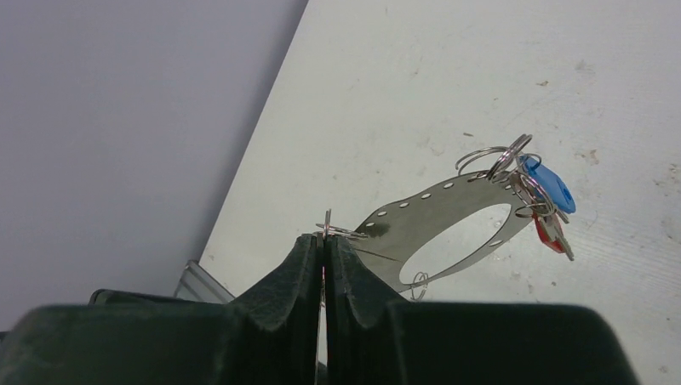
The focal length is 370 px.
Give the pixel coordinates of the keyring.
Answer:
(398, 230)

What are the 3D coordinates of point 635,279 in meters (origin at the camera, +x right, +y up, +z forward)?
(0.251, -0.074, 0.318)

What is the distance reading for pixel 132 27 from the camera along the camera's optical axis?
1.687 ft

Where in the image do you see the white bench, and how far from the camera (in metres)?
(449, 68), 0.479 metres

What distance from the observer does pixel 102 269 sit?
1.904 ft

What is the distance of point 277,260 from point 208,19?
1.324 feet

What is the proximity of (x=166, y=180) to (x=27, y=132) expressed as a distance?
0.653 feet

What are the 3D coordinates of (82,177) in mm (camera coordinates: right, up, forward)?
(-374, 22, 521)

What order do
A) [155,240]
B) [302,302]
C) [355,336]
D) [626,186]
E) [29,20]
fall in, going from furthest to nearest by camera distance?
[155,240]
[29,20]
[626,186]
[302,302]
[355,336]

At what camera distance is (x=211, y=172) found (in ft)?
2.22

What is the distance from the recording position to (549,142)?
38.6 centimetres

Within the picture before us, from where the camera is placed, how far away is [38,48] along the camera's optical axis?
44.6cm

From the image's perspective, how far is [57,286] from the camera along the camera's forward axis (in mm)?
537

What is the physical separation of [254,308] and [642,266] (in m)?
0.37

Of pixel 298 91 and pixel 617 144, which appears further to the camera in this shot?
pixel 298 91

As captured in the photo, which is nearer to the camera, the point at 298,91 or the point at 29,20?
the point at 29,20

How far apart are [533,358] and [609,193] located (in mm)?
390

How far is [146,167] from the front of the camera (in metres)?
0.59

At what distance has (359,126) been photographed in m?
0.54
